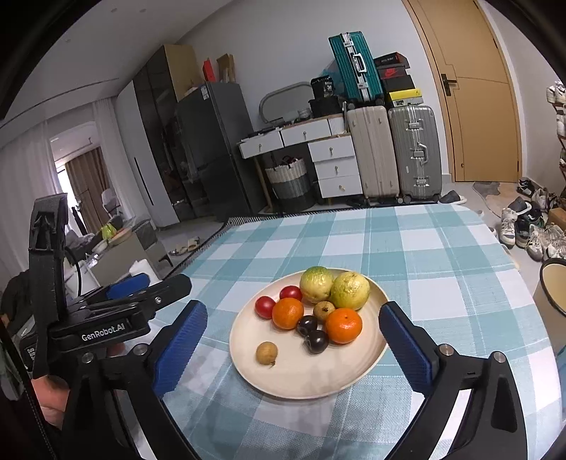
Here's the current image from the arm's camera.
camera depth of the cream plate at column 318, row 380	0.2 metres.
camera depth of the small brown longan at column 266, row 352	0.2 metres.
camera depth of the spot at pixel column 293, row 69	1.6 metres.
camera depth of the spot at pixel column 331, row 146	1.5 metres.
